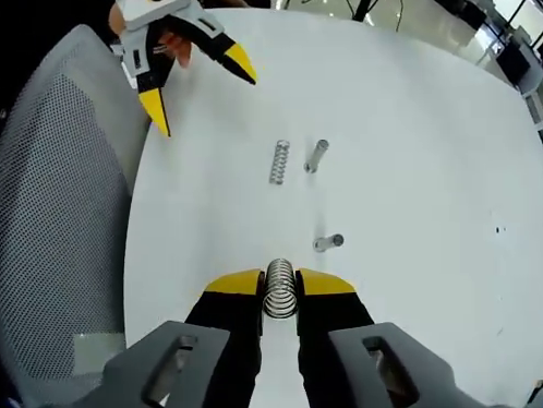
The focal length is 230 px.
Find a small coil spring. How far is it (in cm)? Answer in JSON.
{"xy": [282, 146], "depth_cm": 27.7}
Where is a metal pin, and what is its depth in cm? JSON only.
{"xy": [322, 146], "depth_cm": 22.2}
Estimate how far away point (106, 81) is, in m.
0.22
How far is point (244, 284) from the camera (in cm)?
9.2
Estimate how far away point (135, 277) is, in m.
0.21
